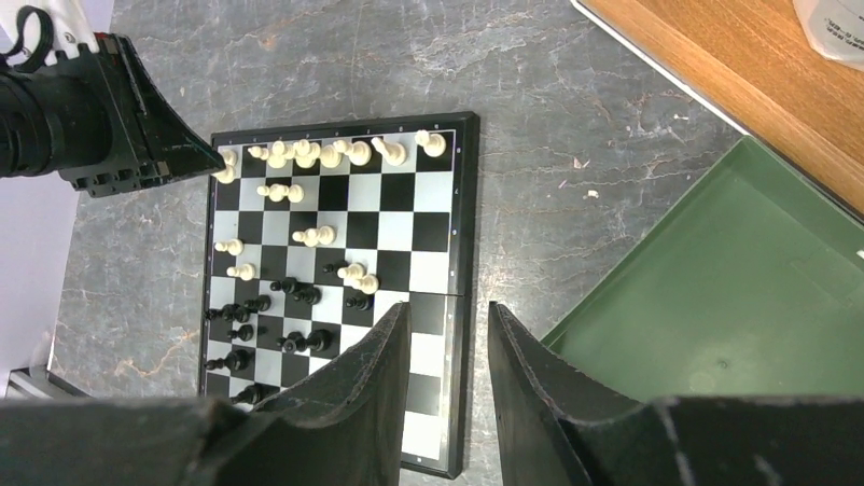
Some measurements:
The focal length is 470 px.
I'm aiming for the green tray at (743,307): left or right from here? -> Right.
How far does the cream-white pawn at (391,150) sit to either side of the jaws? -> 4.5 centimetres to the left.
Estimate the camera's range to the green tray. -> About 29.7 centimetres.
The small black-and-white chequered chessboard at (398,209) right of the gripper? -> Nope.
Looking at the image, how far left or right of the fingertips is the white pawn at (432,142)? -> 1.3 centimetres to the left.
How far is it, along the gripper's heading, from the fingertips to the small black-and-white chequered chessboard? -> About 19.1 centimetres.
